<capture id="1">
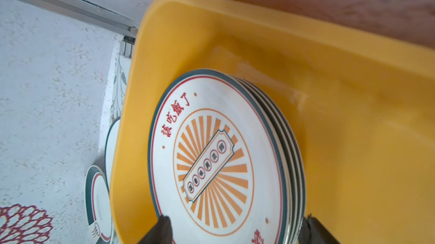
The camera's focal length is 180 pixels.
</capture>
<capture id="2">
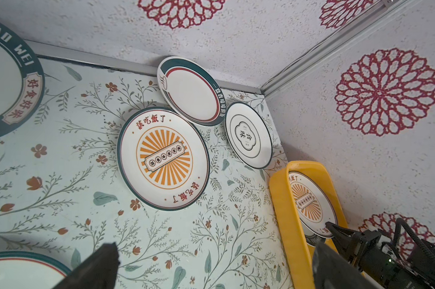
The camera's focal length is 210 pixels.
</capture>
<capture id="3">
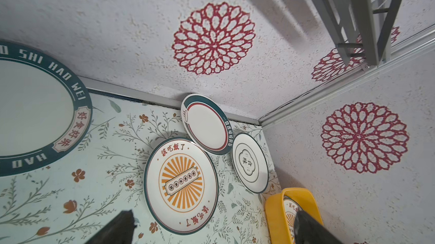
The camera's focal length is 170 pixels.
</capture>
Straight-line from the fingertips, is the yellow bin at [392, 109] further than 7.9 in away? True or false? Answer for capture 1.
false
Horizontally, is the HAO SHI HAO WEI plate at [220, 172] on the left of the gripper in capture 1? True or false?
true
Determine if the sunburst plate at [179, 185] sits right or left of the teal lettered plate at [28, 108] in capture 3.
right
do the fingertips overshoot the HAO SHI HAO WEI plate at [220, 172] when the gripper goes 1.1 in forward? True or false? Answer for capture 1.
false
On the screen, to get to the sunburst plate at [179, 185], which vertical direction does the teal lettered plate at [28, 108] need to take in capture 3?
down
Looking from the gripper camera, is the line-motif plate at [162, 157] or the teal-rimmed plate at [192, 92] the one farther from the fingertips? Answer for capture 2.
the teal-rimmed plate
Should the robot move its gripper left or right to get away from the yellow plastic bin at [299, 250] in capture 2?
left
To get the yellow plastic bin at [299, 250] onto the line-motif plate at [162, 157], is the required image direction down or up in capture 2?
up
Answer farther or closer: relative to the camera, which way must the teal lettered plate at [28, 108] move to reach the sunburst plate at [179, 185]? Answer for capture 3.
farther
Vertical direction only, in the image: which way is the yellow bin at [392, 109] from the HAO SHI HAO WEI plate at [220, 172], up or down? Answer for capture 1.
up
